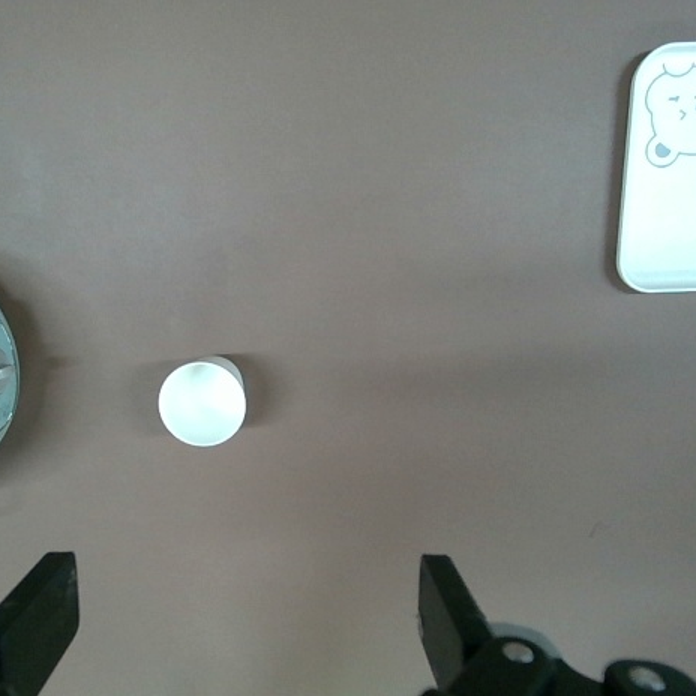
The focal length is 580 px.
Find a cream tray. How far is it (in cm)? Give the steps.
Pixel: (686, 225)
Edges: (688, 42), (688, 291)
Apparent size = 291 - 42 = 249 px
Physical size ≈ 22.4 cm
Depth = focal length × physical size / apparent size = 580 × 22.4 / 249 = 52.2 cm
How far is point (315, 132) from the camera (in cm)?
54.3
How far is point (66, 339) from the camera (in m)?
0.589
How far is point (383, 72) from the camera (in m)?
0.532
